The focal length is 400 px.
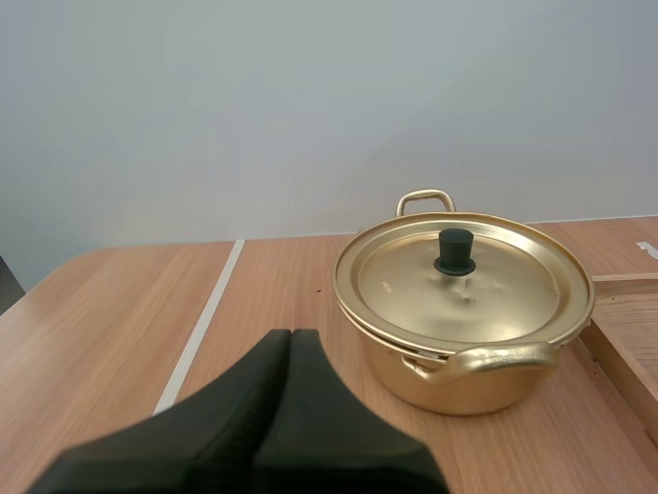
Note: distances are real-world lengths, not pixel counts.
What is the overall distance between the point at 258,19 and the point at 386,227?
0.230m

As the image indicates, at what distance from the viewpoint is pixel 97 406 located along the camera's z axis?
0.950ft

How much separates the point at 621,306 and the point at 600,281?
0.079 ft

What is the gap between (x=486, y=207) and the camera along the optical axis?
0.471 meters

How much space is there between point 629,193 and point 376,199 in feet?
0.954

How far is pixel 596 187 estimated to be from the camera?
17.83 inches

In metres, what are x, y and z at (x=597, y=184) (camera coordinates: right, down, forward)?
(0.297, -0.070, 0.450)

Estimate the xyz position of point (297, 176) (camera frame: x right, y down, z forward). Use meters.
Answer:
(-0.044, -0.079, 0.457)

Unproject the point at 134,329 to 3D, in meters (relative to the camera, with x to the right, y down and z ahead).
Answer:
(-0.185, 0.077, 0.364)

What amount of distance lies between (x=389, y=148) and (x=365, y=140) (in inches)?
1.08

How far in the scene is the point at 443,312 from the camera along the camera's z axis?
242 millimetres

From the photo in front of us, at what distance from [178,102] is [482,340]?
373 mm

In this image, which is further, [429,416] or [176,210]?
[176,210]

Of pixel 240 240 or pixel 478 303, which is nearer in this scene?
pixel 478 303

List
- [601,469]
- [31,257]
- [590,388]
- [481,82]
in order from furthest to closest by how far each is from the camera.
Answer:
[31,257], [481,82], [590,388], [601,469]

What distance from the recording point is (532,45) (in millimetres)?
375

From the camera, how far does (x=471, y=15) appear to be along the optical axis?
36.3 centimetres

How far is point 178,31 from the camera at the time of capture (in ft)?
1.242

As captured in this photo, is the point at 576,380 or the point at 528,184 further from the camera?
the point at 528,184

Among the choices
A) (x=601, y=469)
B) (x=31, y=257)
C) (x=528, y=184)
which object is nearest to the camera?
(x=601, y=469)

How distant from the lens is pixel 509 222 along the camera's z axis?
1.050 feet

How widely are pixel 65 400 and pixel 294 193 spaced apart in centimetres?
29.2

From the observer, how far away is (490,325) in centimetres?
22.9
